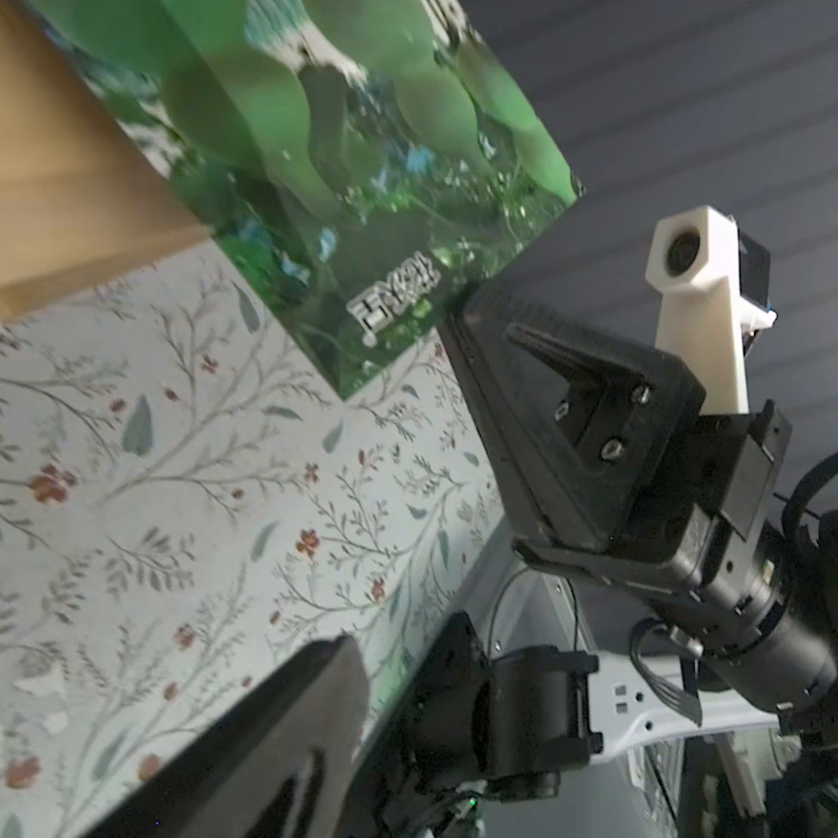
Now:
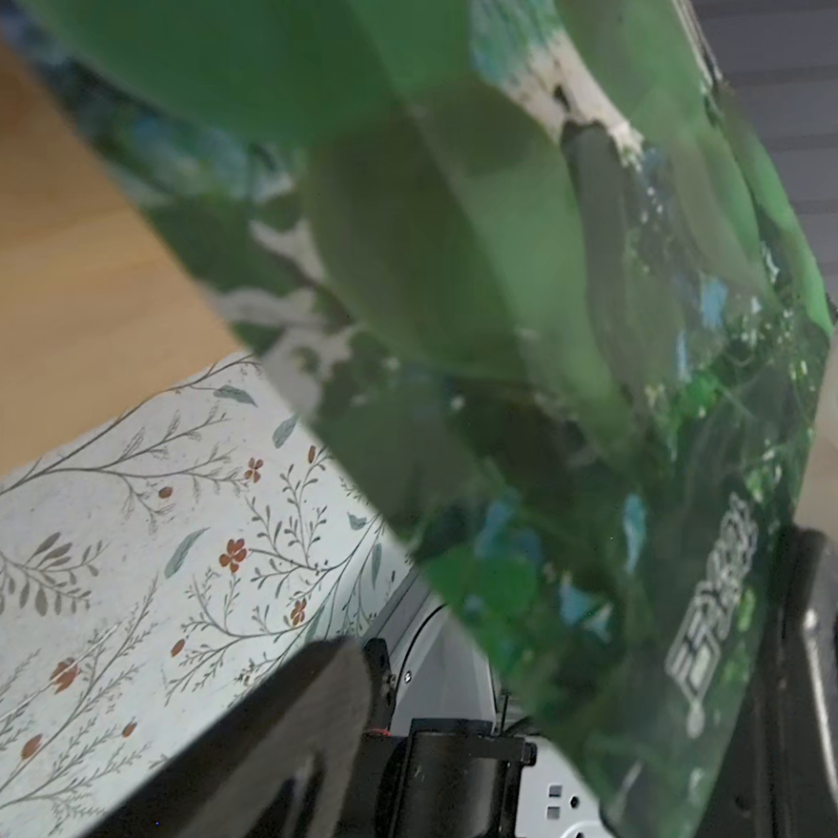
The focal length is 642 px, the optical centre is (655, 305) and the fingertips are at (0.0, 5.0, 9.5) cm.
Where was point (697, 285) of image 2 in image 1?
[406, 148]
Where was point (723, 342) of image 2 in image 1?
[423, 179]
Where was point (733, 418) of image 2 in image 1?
[427, 218]
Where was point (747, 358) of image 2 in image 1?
[446, 191]
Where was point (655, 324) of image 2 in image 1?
[362, 161]
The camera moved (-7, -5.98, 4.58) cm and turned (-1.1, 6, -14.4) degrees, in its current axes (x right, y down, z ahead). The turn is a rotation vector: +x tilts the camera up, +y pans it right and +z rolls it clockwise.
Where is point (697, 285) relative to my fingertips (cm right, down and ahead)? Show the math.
Match in image 1: (406, 148)
Lens distortion: small
Corrected for the turn = (406, 148) rotated by (1.1, -6, 14.4) degrees = (376, 59)
Shift in x = 376 − 697 = -321 px
Pixels from centre = 376 − 655 = -279 px
Depth = (focal length × move right − pixels from centre × move ahead) / shift = (642 × (-7) − (-279) × 4.58) / (-321) = (-4494 − (-1277.82)) / (-321) = -3216.18 / (-321) = 10.0 cm
Right of the camera = (x − centre x) × depth / focal length = (697 − 655) × 10.0 / 642 = 0.7 cm
Down from the camera = (y − centre y) × depth / focal length = (285 − 305) × 10.0 / 642 = -0.3 cm
Offset = (right, down, depth) − fingertips = (0.7, -0.3, 10.0) − (0.0, 5.0, 9.5) = (0.7, -5.3, 0.5) cm
Would closing now pinch that exact spot? no
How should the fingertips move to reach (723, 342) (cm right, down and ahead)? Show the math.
Match in image 1: (423, 179)
Lens distortion: small
Corrected for the turn = (423, 179) rotated by (1.1, -6, 14.4) degrees = (386, 96)
Shift in x = 386 − 723 = -337 px
Pixels from centre = 386 − 655 = -269 px
Depth = (focal length × move right − pixels from centre × move ahead) / shift = (642 × (-7) − (-269) × 4.58) / (-337) = (-4494 − (-1232.02)) / (-337) = -3261.98 / (-337) = 9.7 cm
Right of the camera = (x − centre x) × depth / focal length = (723 − 655) × 9.7 / 642 = 1.0 cm
Down from the camera = (y − centre y) × depth / focal length = (342 − 305) × 9.7 / 642 = 0.6 cm
Offset = (right, down, depth) − fingertips = (1.0, 0.6, 9.7) − (0.0, 5.0, 9.5) = (1.0, -4.4, 0.2) cm
Would closing now pinch that exact spot? no
